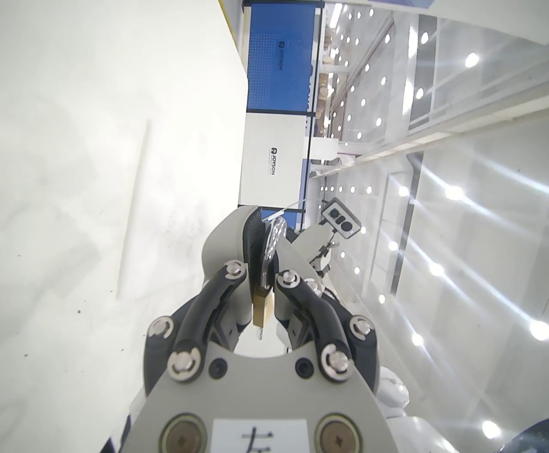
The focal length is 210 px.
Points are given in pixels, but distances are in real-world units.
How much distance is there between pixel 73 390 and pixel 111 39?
29.8cm

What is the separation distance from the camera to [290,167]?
3121 millimetres

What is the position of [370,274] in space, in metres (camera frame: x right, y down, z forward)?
(3.419, 1.560, 6.653)

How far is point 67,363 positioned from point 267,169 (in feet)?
10.45

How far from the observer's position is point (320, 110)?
792.3 cm

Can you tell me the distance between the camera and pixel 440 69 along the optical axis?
488.0cm

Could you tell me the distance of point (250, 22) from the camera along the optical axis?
2732 millimetres

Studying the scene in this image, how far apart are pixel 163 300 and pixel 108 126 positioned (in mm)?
238

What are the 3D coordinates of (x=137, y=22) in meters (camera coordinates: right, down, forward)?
(-0.120, -0.189, 0.173)

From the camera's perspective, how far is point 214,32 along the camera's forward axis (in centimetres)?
33.8

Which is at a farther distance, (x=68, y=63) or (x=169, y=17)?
(x=169, y=17)

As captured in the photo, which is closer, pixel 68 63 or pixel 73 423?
pixel 68 63

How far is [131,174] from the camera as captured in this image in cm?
20.3

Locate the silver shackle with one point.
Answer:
(275,239)

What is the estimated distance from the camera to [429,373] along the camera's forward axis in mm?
4976

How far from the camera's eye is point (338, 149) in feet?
23.37

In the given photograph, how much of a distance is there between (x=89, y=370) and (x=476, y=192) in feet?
22.09
